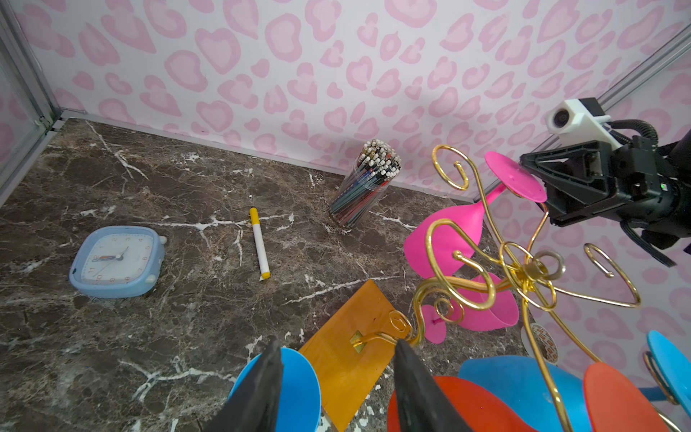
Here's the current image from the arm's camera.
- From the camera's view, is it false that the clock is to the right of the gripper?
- yes
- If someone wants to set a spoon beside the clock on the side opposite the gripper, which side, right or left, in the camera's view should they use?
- left
